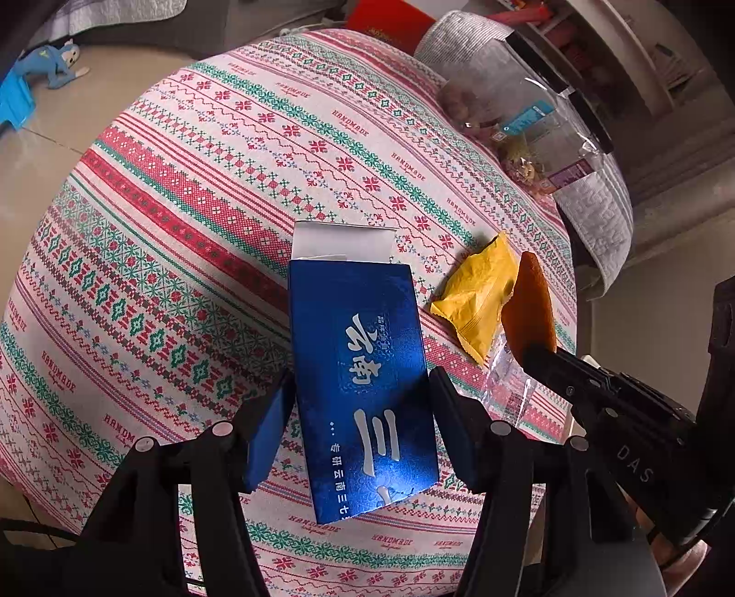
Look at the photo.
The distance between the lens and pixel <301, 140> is 20.9 cm.
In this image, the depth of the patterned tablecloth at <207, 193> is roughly 17.1 cm.
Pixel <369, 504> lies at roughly 8.9 cm from the camera.
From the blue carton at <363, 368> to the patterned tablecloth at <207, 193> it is 16.7 cm.
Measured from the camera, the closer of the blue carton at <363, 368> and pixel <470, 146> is the blue carton at <363, 368>.
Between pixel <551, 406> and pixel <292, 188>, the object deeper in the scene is pixel <551, 406>.
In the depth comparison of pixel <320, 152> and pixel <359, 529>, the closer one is pixel <359, 529>.
